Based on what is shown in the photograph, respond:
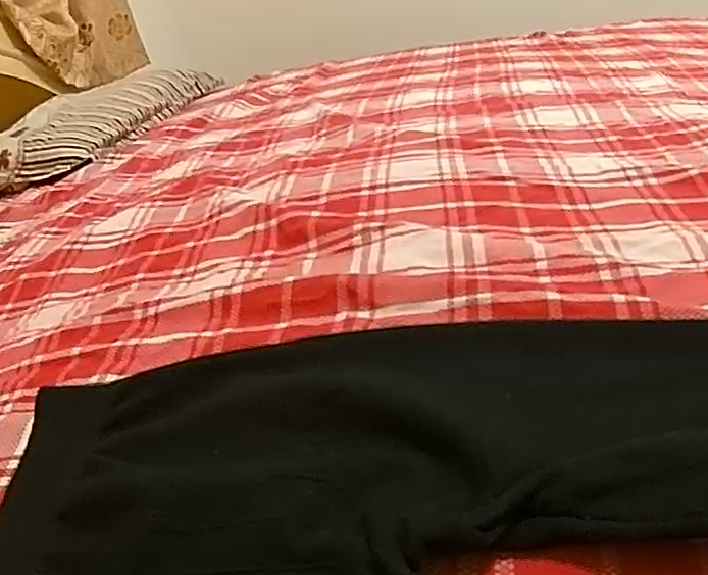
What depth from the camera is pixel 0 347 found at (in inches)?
19.56

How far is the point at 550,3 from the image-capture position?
76.02 inches

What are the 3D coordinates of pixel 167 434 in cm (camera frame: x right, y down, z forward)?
(-9.8, 7.3, 31.0)

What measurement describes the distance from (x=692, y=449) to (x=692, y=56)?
1.006 m

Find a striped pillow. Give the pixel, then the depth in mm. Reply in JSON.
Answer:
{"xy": [81, 131], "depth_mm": 1108}

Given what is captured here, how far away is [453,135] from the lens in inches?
26.60

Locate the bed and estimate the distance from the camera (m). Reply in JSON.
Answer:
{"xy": [529, 187], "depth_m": 0.517}

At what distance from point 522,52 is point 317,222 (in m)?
0.797

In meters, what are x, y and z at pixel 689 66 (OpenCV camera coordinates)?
(0.522, -0.393, 0.875)

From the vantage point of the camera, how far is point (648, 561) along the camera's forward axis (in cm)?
19.6

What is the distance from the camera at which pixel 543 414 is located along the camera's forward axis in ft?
0.863

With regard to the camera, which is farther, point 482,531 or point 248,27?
point 248,27

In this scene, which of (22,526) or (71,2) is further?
(71,2)

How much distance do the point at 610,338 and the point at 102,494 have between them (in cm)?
27.1

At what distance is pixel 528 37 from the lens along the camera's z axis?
51.21 inches

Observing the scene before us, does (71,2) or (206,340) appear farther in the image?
(71,2)

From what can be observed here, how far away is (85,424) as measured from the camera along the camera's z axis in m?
0.338

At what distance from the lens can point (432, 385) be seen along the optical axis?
0.958 ft

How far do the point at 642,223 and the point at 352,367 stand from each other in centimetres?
26.1
